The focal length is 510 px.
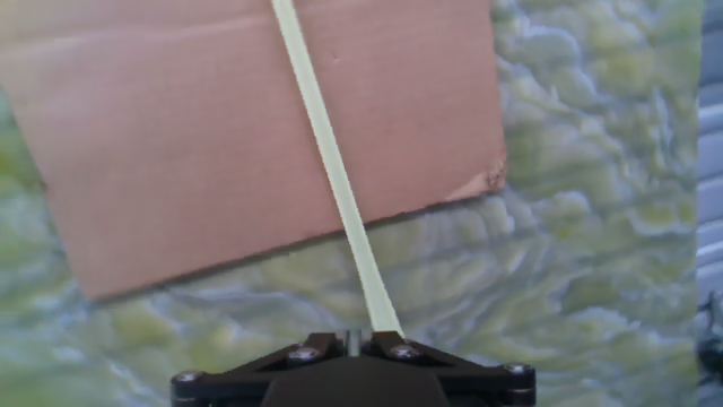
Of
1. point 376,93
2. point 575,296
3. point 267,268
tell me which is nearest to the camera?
point 376,93

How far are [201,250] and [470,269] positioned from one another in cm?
19.1

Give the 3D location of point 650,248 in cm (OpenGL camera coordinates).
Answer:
(22.6, -3.9, -40.6)

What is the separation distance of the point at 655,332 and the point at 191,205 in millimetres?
385

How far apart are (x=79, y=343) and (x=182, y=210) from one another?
0.116 m

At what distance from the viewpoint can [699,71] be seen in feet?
1.218

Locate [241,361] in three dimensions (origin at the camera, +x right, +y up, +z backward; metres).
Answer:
(-0.087, -0.114, -0.361)

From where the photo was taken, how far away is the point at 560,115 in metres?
0.360

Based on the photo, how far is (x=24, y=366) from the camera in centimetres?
33.2

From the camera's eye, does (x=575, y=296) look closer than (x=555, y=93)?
No

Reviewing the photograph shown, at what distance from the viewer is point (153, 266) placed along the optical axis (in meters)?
0.319

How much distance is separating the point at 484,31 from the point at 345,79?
0.307ft

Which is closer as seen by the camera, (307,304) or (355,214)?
(355,214)

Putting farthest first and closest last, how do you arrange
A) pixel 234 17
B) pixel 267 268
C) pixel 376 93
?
1. pixel 267 268
2. pixel 376 93
3. pixel 234 17

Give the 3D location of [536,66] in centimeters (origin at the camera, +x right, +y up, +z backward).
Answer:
(11.5, 8.9, -34.6)

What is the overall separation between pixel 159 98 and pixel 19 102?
0.075 metres

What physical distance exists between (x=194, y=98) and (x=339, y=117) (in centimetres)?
8.6

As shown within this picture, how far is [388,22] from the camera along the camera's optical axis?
0.311 m

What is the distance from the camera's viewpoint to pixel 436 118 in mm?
332

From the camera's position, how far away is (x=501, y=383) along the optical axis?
12.4 centimetres

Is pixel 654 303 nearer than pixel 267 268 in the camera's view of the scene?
No

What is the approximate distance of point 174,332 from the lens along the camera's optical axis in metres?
0.347

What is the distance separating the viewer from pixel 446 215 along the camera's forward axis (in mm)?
364
